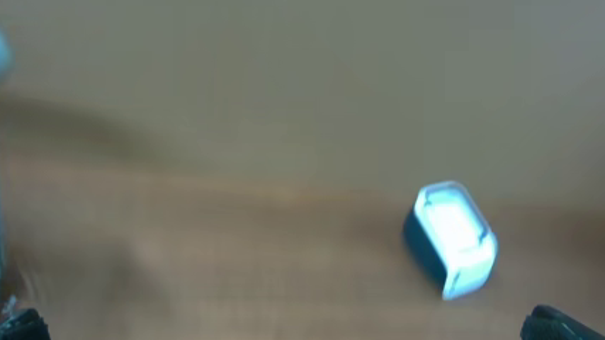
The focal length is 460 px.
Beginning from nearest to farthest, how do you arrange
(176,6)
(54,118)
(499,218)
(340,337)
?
(340,337) < (176,6) < (54,118) < (499,218)

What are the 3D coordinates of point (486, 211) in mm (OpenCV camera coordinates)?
(307, 70, 774)

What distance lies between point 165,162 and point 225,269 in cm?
22.2

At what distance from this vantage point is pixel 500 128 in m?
0.719

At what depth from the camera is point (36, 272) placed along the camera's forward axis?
0.523 metres

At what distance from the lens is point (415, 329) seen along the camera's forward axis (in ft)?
1.830

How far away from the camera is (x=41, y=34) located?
1.880 ft

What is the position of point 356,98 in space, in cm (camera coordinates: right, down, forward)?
(7.7, -10.3, 66.6)

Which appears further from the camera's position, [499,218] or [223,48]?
[499,218]

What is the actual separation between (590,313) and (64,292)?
2.209 feet

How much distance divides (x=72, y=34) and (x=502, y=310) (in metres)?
0.661

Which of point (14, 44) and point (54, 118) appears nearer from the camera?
point (14, 44)

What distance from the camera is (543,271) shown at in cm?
68.0

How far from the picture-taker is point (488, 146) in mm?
738

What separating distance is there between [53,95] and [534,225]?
76.7 cm

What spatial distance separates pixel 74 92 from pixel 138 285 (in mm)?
286

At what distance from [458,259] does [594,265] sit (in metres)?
0.286

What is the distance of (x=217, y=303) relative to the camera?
53.6 cm

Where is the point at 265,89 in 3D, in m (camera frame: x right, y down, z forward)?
(-0.052, -0.112, 0.647)

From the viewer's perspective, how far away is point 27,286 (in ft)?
1.664

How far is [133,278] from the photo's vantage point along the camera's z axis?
1.779ft

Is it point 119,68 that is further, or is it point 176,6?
point 119,68

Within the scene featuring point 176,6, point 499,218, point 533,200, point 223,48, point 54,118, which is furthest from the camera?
point 533,200
